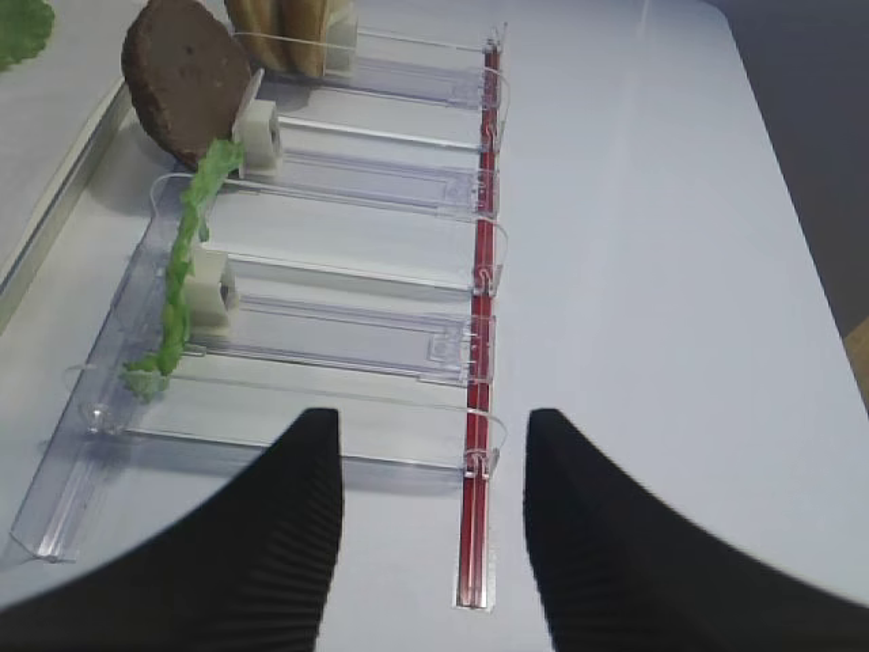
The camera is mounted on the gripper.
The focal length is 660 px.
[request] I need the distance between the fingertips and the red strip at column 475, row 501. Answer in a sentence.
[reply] The Euclidean distance from the gripper fingertips to the red strip at column 475, row 501 is 18.3 centimetres.
